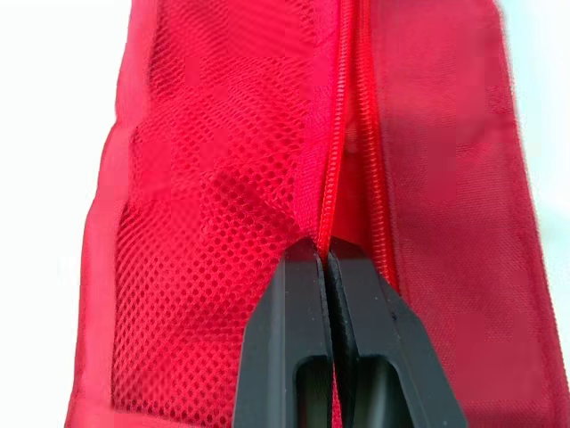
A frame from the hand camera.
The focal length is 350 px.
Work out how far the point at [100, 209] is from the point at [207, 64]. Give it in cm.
7.7 centimetres or so.
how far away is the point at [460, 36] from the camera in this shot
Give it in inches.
The depth is 4.6 inches.
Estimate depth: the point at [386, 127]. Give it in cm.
11.1 centimetres or so.
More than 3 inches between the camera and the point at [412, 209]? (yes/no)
yes
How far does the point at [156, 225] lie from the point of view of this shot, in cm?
Roughly 13.0 centimetres.
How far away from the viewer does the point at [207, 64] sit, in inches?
I'd say 5.7 inches.
